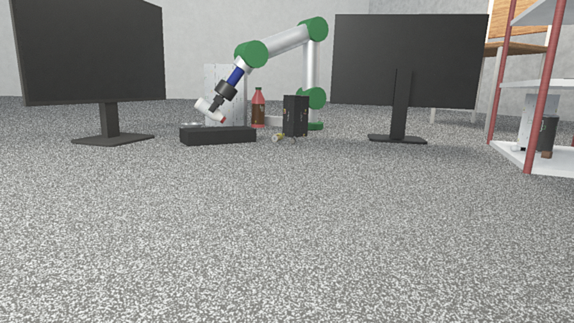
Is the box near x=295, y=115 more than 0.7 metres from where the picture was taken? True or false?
True
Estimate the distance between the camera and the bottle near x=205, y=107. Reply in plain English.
The bottle near x=205, y=107 sits 1.32 metres from the camera.
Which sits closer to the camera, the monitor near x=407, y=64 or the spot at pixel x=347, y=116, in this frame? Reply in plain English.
Depth-wise, of the monitor near x=407, y=64 and the spot at pixel x=347, y=116, the nearer is the monitor near x=407, y=64.
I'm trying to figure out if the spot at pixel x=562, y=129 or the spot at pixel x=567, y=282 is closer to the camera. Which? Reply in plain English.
Measured from the camera, the closer of the spot at pixel x=562, y=129 and the spot at pixel x=567, y=282 is the spot at pixel x=567, y=282.
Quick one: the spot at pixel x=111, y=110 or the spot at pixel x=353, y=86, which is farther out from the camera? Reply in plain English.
Of the spot at pixel x=353, y=86 and the spot at pixel x=111, y=110, the more remote from the camera is the spot at pixel x=353, y=86.
